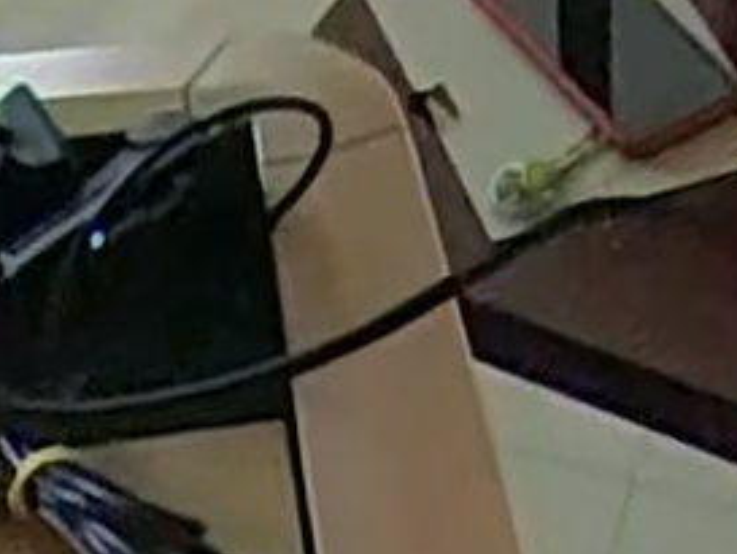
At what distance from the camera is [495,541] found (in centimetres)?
50.1

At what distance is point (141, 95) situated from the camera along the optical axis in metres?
0.62

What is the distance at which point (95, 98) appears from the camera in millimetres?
607

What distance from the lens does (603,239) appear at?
40.46 inches

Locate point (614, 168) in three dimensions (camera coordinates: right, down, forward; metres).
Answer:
(0.127, -0.056, 1.012)

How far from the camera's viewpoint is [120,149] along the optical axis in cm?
57.5

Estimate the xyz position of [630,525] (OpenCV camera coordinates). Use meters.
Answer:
(0.184, 0.175, 1.374)

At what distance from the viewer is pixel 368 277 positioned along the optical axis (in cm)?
63.8

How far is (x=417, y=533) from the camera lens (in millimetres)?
497

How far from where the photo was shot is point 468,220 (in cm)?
106.6

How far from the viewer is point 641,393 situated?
941mm

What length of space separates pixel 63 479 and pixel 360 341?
0.266 feet

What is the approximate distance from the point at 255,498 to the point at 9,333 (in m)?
0.08

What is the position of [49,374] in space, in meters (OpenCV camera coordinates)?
(-0.087, 0.027, 0.539)
